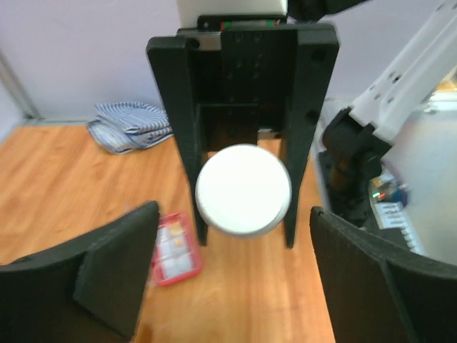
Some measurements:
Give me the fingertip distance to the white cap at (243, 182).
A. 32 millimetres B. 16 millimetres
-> A
